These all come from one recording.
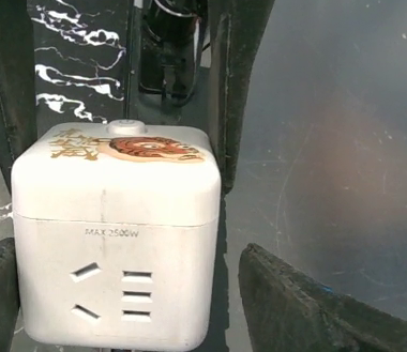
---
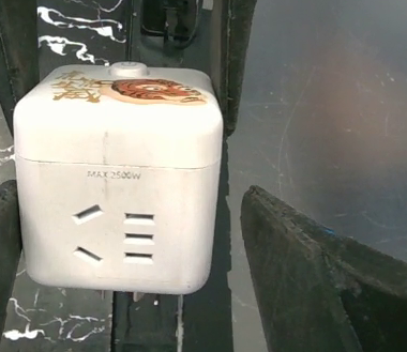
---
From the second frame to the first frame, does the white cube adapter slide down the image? yes
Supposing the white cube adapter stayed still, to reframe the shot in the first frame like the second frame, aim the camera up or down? down
